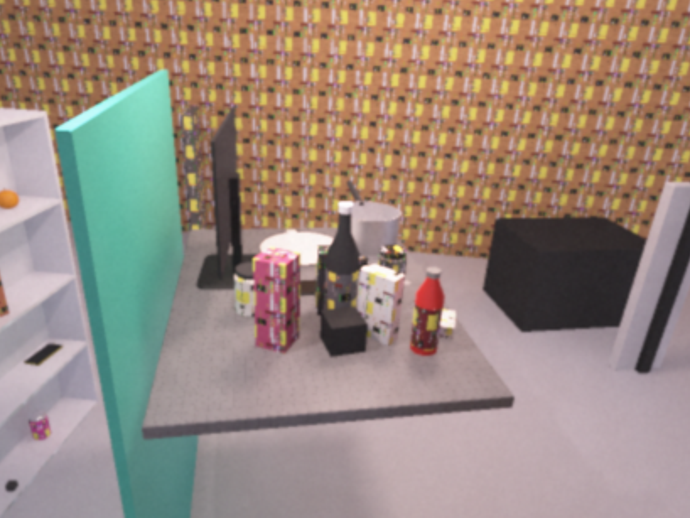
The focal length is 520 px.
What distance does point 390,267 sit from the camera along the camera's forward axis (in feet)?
4.187

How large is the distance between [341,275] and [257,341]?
0.766 feet

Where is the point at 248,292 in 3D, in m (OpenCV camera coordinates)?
(-0.225, 0.081, 1.215)

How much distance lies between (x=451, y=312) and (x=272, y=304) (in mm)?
448

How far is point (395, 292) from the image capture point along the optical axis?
43.85 inches

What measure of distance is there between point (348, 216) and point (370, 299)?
191 millimetres

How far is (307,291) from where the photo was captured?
4.503 ft

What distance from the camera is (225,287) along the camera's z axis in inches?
53.92

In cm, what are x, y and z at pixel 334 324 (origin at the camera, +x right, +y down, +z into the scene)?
(-2.1, 14.1, 109.6)

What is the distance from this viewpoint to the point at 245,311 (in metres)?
1.236

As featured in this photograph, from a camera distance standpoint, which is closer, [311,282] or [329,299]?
[329,299]

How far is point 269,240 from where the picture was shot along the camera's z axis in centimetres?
167.2

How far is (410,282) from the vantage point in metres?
1.470

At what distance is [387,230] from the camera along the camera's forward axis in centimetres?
161.6

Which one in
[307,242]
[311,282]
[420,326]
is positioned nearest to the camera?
[420,326]

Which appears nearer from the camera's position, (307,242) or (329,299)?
(329,299)

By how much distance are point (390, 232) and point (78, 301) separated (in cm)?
129.3

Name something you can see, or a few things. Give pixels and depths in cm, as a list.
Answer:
- monitor [233, 211]: 137.5 cm
- box [277, 299]: 106.7 cm
- pot [373, 230]: 160.0 cm
